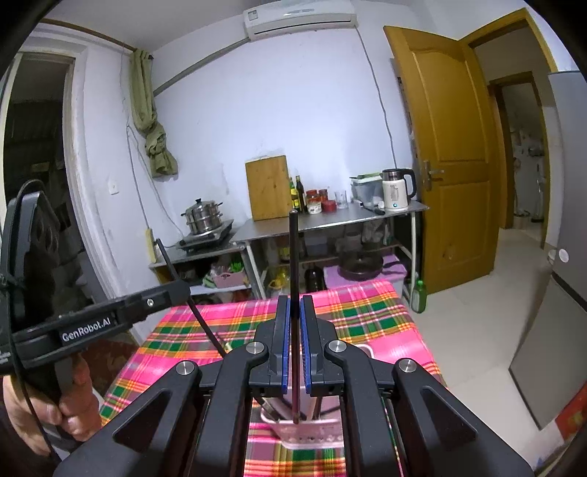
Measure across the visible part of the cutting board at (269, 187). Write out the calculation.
Real size ≈ 30.5 cm
Edge pixels: (248, 191), (289, 185)
Size in pixels = sqrt((289 - 248)^2 + (191 - 185)^2) = 41 px
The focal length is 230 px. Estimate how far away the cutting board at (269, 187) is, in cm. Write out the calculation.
Depth = focal length * real size / size in pixels = 230 * 30.5 / 41 = 171.1 cm
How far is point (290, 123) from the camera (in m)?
1.455
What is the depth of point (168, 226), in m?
1.614
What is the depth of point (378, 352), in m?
0.399
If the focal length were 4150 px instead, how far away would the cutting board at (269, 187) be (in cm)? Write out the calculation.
Depth = focal length * real size / size in pixels = 4150 * 30.5 / 41 = 3087.2 cm
